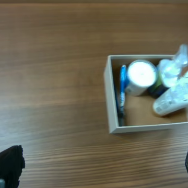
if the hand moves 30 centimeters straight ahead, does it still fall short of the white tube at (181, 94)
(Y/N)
N

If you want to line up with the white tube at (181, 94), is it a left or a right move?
Right

